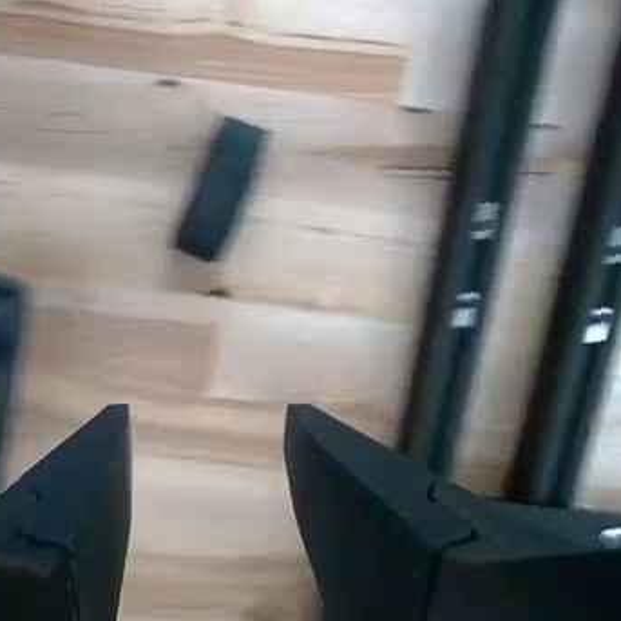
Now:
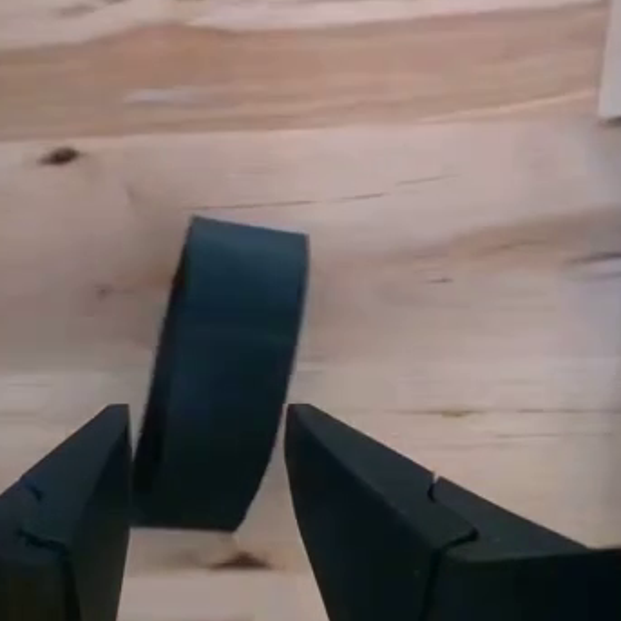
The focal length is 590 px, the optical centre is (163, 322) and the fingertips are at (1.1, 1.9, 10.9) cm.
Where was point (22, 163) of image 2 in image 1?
[150, 83]
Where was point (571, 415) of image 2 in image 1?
[375, 240]
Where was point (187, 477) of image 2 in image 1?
[197, 243]
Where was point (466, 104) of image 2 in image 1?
[342, 89]
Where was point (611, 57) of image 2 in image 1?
[404, 79]
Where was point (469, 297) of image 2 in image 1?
[334, 176]
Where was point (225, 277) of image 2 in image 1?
[234, 148]
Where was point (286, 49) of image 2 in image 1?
[271, 53]
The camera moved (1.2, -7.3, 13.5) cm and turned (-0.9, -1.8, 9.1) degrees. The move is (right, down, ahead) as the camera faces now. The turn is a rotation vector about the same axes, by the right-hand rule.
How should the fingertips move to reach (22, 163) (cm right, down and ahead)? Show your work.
Same point in image 1: (150, 83)
Lens distortion: small
Without the rotation = (150, 83) rotated by (0.9, 1.8, -9.1) degrees = (130, 76)
Parallax in x = 130 - 22 = 108 px
Pixels from centre = 130 - 163 = -33 px
Depth = (focal length × move right - pixels from centre × move ahead) / parallax = (590 × 1.2 - (-33) × 13.5) / 108 = (708 - (-445.5)) / 108 = 1153.5 / 108 = 10.7 cm
Right of the camera = (x - centre x) × depth / focal length = (22 - 163) × 10.7 / 590 = -2.6 cm
Down from the camera = (y - centre y) × depth / focal length = (163 - 322) × 10.7 / 590 = -2.9 cm
Offset = (right, down, depth) - fingertips = (-2.6, -2.9, 10.7) - (1.1, 1.9, 10.9) = (-3.7, -4.8, -0.2) cm
Is that point where the fingertips would close? no
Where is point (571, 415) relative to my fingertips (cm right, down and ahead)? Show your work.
Same point in image 1: (375, 240)
Lens distortion: small
Without the rotation = (375, 240) rotated by (0.9, 1.8, -9.1) degrees = (380, 195)
Parallax in y = 195 - 415 = -220 px
Pixels from centre = 195 - 322 = -127 px
Depth = (focal length × move down - pixels from centre × move ahead) / parallax = (590 × (-7.3) - (-127) × 13.5) / (-220) = (-4307 - (-1714.5)) / (-220) = -2592.5 / (-220) = 11.8 cm
Right of the camera = (x - centre x) × depth / focal length = (571 - 163) × 11.8 / 590 = 8.2 cm
Down from the camera = (y - centre y) × depth / focal length = (415 - 322) × 11.8 / 590 = 1.9 cm
Offset = (right, down, depth) - fingertips = (8.2, 1.9, 11.8) - (1.1, 1.9, 10.9) = (7.1, 0.0, 0.9) cm
Is that point where the fingertips would close? no
